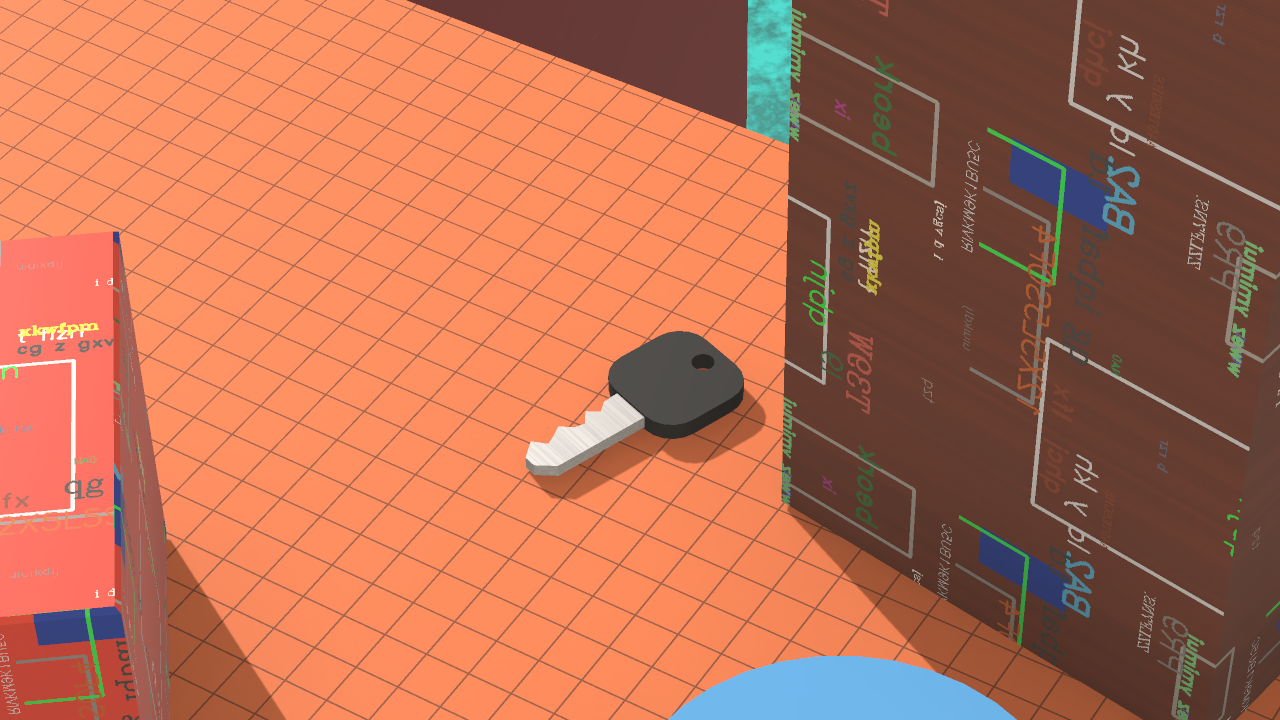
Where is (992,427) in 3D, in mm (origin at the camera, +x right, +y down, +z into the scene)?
(53, 10, 512)

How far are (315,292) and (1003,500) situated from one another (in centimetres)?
14.3

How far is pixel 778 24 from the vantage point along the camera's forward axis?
210.9cm

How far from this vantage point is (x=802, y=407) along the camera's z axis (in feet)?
1.780

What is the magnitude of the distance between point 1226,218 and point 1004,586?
9.8 centimetres

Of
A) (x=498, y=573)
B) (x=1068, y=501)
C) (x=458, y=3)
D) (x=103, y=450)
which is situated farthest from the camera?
(x=458, y=3)

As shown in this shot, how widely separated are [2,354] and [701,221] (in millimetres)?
161

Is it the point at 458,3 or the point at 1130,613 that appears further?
the point at 458,3

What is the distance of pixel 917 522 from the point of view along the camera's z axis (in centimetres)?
53.8

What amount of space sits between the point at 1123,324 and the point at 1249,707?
0.268 ft

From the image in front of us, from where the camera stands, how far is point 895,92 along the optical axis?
1.592ft

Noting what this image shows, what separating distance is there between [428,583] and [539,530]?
0.021 m

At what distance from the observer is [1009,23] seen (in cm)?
46.1

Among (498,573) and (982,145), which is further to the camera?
(498,573)

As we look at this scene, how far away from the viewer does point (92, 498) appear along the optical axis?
1.546 ft

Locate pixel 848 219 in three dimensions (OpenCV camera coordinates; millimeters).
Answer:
(31, -21, 508)

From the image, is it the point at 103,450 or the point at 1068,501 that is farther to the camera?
the point at 1068,501

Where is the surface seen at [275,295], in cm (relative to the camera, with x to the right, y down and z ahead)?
(-6.4, -1.1, 60.1)

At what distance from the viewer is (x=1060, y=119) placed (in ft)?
1.525

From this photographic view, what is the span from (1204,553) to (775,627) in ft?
0.258

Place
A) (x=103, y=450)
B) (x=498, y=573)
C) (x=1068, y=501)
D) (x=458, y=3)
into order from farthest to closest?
(x=458, y=3)
(x=498, y=573)
(x=1068, y=501)
(x=103, y=450)

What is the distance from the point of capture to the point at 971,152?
1.578 ft

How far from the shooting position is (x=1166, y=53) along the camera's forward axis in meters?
0.444
